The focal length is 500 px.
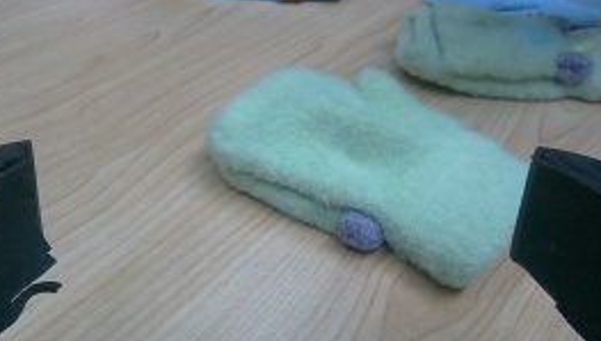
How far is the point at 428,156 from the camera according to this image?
18.7cm

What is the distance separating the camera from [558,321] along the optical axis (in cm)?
15.5

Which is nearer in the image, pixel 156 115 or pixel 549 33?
pixel 156 115

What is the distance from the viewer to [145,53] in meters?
0.28

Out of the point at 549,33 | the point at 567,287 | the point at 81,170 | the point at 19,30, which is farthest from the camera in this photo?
the point at 19,30

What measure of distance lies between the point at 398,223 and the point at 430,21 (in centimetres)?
14.4

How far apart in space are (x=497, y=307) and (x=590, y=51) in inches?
6.10

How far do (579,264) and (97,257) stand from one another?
139 millimetres

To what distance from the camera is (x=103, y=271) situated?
16.0cm

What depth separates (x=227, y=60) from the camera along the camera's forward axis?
0.28 m

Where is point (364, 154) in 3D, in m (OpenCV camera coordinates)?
(0.023, -0.006, 0.187)

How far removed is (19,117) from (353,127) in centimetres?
16.3

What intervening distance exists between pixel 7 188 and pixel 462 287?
0.421 feet

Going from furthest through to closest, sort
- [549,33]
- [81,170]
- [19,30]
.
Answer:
[19,30]
[549,33]
[81,170]

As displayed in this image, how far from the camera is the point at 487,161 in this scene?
0.604 ft

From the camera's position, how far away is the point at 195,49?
0.29m

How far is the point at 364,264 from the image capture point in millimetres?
168

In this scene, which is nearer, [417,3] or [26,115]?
[26,115]

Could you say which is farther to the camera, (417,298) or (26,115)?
(26,115)

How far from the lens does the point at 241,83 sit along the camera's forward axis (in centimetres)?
25.9

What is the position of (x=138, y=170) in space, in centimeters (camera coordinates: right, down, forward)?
(-6.8, 0.0, 20.1)

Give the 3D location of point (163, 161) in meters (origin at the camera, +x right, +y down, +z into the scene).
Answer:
(-0.059, -0.004, 0.206)

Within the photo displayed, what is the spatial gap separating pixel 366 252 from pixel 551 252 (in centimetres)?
8.6
